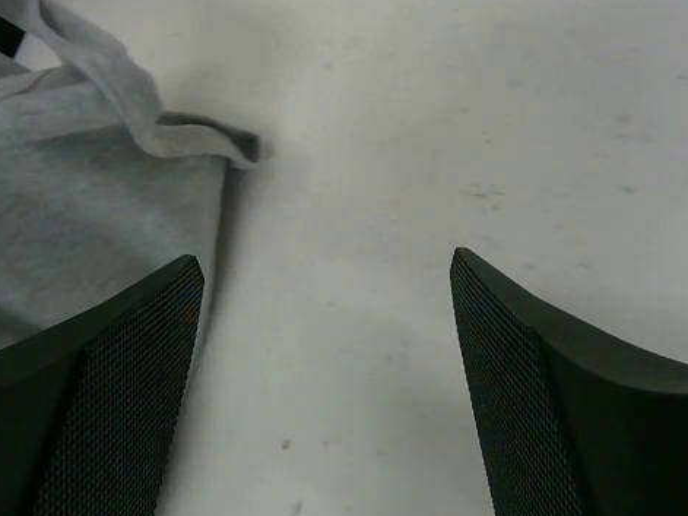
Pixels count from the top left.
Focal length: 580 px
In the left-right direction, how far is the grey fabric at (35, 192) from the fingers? left: 13.3 centimeters
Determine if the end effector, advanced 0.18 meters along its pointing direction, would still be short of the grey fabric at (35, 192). no
